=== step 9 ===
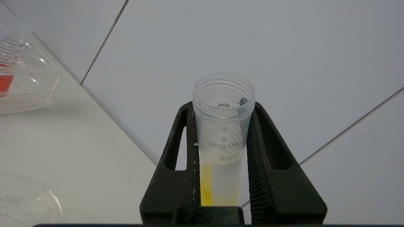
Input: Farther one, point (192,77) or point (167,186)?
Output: point (192,77)
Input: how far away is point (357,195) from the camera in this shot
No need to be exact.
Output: roughly 31 cm
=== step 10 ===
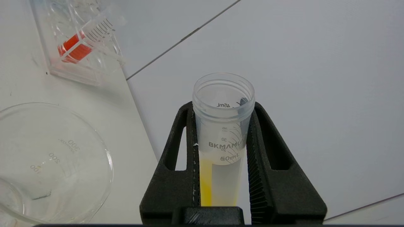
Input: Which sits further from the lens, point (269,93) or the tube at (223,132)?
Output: point (269,93)
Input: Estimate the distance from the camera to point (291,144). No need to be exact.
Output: roughly 34 cm
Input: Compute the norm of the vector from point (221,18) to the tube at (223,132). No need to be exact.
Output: roughly 34 cm
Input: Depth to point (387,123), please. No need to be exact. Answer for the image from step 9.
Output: roughly 28 cm
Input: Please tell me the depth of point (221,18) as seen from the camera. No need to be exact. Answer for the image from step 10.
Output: roughly 39 cm
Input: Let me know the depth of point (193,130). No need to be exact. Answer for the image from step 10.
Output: roughly 11 cm
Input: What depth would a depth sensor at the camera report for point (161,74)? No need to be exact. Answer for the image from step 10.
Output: roughly 43 cm
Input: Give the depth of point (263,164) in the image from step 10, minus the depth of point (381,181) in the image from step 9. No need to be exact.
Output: -21 cm
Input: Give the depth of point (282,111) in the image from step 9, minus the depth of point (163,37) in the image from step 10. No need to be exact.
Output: -12 cm
